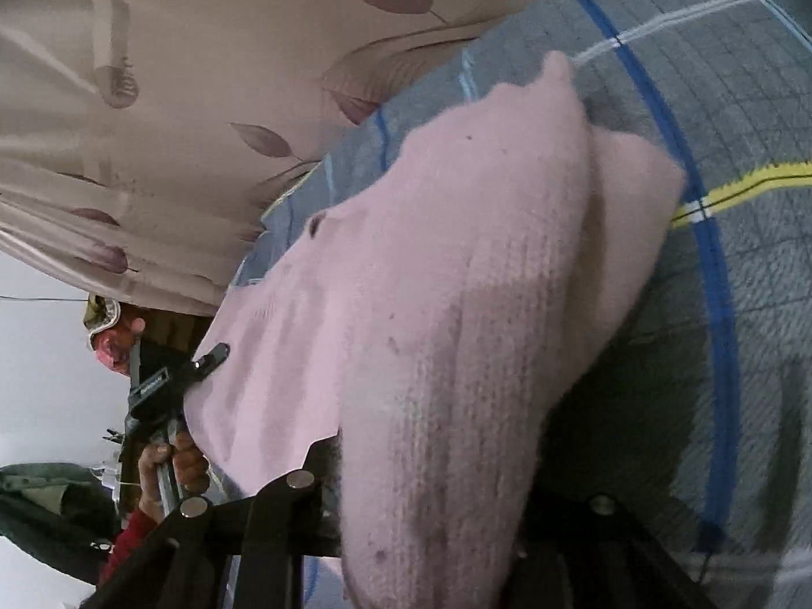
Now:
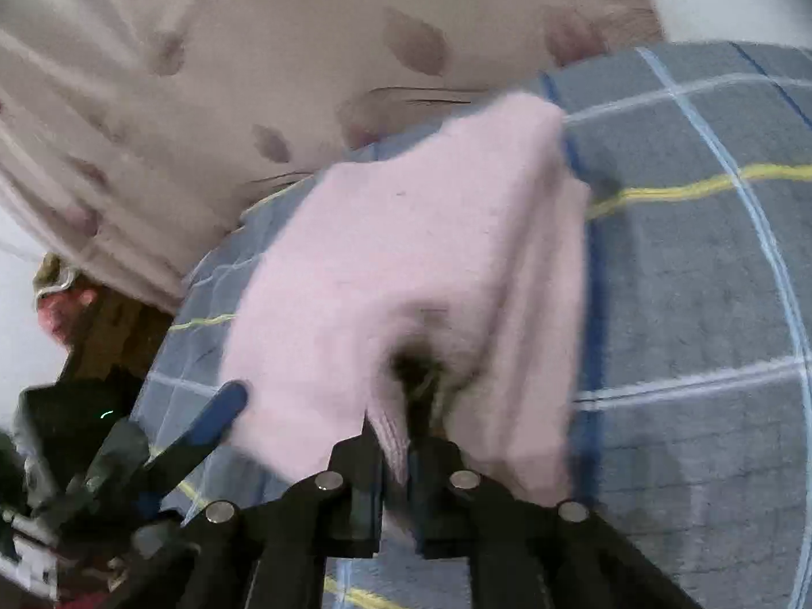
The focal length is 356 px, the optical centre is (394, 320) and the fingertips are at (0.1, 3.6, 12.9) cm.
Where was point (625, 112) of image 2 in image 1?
[705, 23]
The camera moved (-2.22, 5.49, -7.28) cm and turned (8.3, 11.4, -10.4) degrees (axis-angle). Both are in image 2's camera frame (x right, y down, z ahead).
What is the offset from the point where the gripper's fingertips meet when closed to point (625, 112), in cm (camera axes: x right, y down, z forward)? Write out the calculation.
Match in image 1: (705, 23)
Lens distortion: too large to triangulate
Depth by eye ≈ 18.8 cm
Right of the camera ≈ 17.1 cm
Down from the camera ≈ -15.3 cm
Offset = (right, down, depth) − fingertips = (17.1, -15.3, 18.8) − (0.1, 3.6, 12.9) = (17.0, -18.9, 5.9) cm
Between the fingers? no
